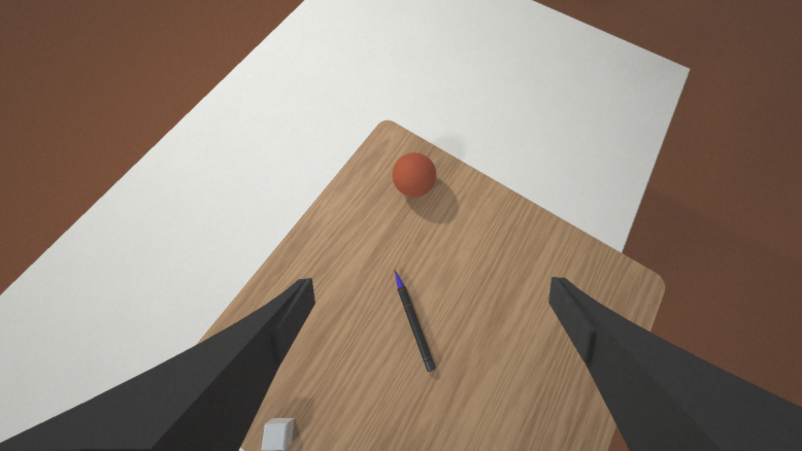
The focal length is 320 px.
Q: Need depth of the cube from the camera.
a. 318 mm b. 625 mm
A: a. 318 mm
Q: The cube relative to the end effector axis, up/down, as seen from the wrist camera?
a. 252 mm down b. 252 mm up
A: a. 252 mm down
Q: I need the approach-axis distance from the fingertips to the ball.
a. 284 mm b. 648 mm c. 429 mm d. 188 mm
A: a. 284 mm
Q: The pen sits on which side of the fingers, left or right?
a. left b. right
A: a. left
